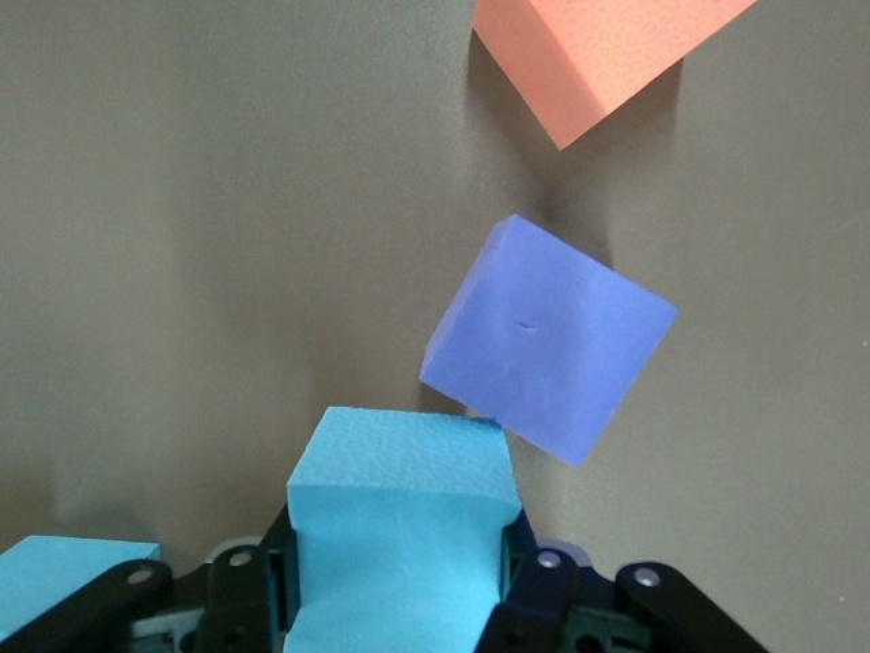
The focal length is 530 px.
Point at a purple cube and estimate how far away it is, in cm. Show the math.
Location: (547, 336)
Opposite edges: (497, 422), (592, 259)
Size in pixels = sqrt((592 - 497)^2 + (422 - 259)^2) = 189 px
Physical size: about 5.9 cm
Depth = focal length * physical size / size in pixels = 530 * 5.9 / 189 = 16.5 cm
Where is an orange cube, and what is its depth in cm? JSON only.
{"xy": [598, 55], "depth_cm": 14.9}
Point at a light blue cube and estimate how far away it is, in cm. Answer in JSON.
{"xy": [404, 510], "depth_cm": 13.1}
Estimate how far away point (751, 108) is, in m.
0.210
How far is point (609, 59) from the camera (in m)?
0.150
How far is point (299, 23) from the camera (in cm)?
20.6
